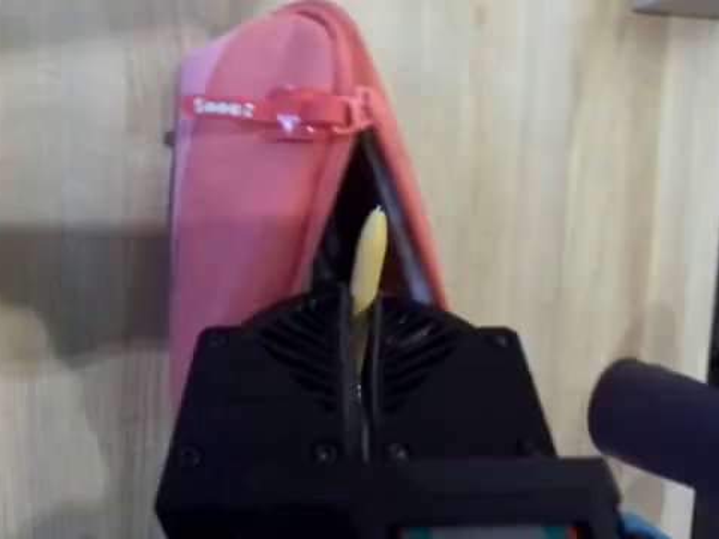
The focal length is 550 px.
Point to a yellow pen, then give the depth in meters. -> (x=364, y=270), 0.183 meters
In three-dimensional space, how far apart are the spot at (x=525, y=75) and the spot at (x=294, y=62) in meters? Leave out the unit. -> 0.195
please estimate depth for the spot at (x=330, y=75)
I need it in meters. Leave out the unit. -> 0.188
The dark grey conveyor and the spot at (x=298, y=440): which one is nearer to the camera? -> not visible
